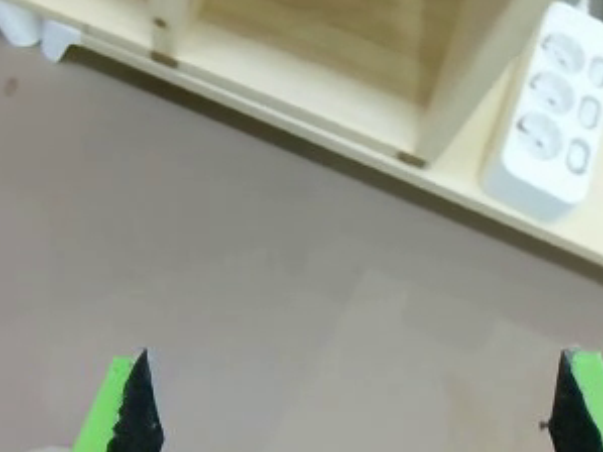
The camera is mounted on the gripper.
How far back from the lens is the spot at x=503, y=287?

I'd estimate 55.2 cm.

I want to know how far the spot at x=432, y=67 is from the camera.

Roughly 52.6 cm.

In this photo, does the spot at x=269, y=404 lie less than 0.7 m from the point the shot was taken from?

Yes

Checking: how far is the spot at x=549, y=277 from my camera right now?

Roughly 56.1 cm.

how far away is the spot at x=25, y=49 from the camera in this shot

55.8 cm from the camera.

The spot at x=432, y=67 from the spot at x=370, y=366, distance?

Straight line: 22.3 cm.

